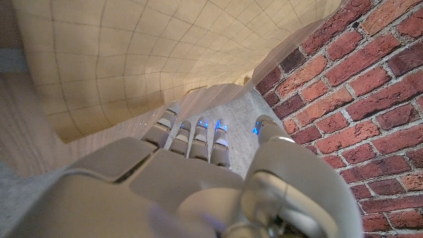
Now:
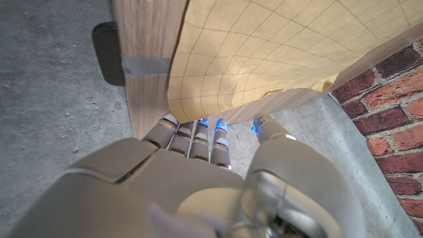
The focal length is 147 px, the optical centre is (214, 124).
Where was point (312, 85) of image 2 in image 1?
[235, 80]
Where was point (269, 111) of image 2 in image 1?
[204, 108]
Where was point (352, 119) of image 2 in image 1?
[271, 108]
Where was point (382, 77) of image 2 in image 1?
[285, 72]
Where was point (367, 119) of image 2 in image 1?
[280, 106]
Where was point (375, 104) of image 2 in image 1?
[284, 93]
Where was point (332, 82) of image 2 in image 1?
[250, 77]
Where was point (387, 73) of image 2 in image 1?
[287, 69]
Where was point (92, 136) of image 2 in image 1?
out of view
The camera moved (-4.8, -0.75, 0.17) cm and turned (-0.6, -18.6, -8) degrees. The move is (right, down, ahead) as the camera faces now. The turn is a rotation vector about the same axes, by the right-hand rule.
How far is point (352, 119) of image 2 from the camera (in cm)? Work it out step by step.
Match in image 1: (271, 108)
Lens distortion: small
With the camera's turn undone = (271, 108) rotated by (0.6, 18.6, 8) degrees = (339, 116)
Disparity in x = 339 − 352 = -13 px
Pixels from centre = 339 − 214 = 125 px
Depth = (focal length × move right − pixels from centre × move ahead) / disparity = (147 × (-4.8) − 125 × 0.17) / (-13) = (-705.6 − 21.25) / (-13) = -726.85 / (-13) = 55.9 cm
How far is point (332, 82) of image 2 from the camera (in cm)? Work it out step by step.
Match in image 1: (250, 77)
Lens distortion: small
With the camera's turn undone = (250, 77) rotated by (0.6, 18.6, 8) degrees = (315, 78)
Disparity in x = 315 − 332 = -17 px
Pixels from centre = 315 − 214 = 101 px
Depth = (focal length × move right − pixels from centre × move ahead) / disparity = (147 × (-4.8) − 101 × 0.17) / (-17) = (-705.6 − 17.17) / (-17) = -722.77 / (-17) = 42.5 cm
